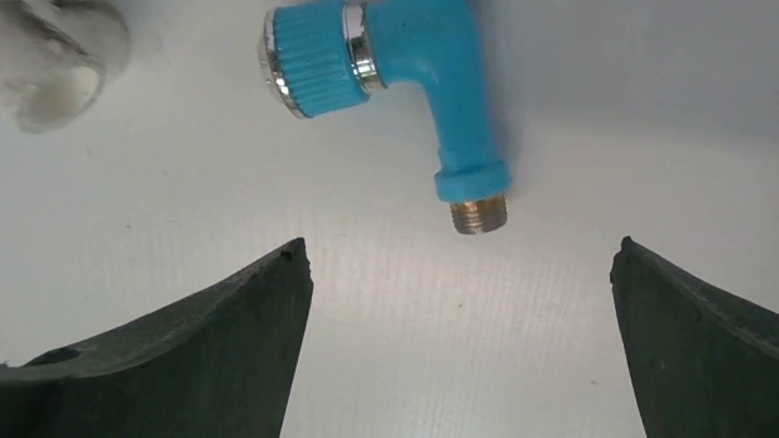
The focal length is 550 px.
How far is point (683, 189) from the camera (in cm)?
20.5
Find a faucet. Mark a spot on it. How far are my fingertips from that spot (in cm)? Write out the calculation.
Where the fingertips would meet: at (462, 250), depth ≈ 14.9 cm
Faucet: at (342, 48), depth ≈ 17.4 cm
Ahead = object depth - fingertip depth = 17.4 - 14.9 = 2.5 cm
Right of the fingertips ≈ -3.8 cm
Down from the fingertips ≈ -6.2 cm
Distance = √(ahead² + right² + down²) = √(2.5² + (-3.8)² + (-6.2)²) = 7.7 cm
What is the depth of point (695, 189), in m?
0.20
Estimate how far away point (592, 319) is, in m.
0.22
